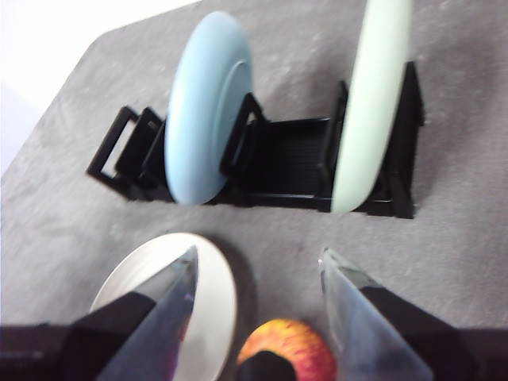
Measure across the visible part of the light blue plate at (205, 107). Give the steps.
True span: about 18.4 cm
Edges: (180, 203), (231, 16)
Span in the image = sqrt((231 - 180)^2 + (203 - 16)^2) = 194 px
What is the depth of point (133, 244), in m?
0.488
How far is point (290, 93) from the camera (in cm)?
49.3
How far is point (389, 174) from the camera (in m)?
0.277
